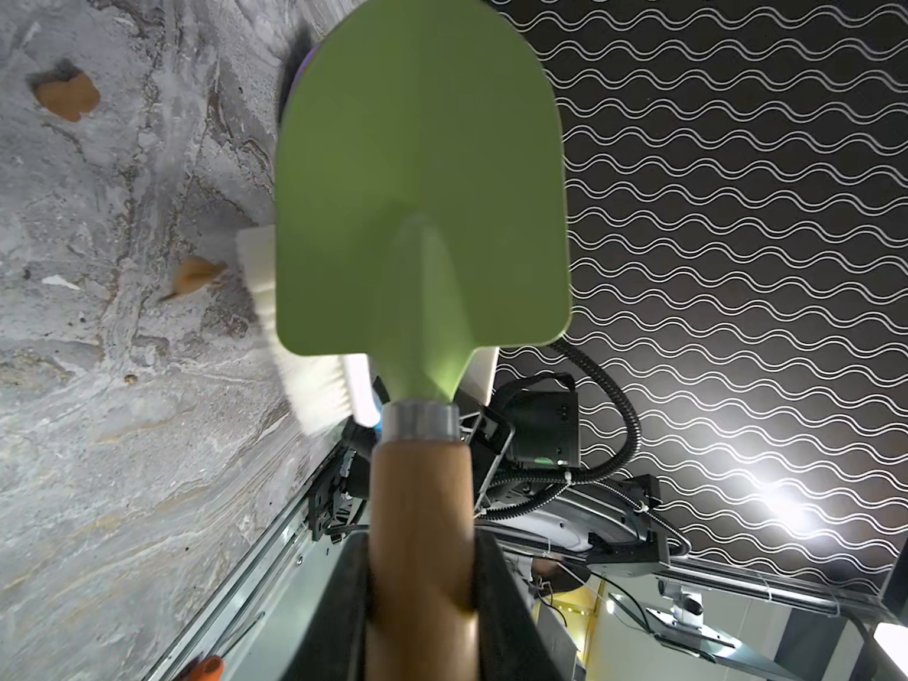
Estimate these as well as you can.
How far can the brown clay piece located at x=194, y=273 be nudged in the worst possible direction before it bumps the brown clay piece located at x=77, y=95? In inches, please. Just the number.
3
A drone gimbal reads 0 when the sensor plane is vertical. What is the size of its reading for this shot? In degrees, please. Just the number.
7
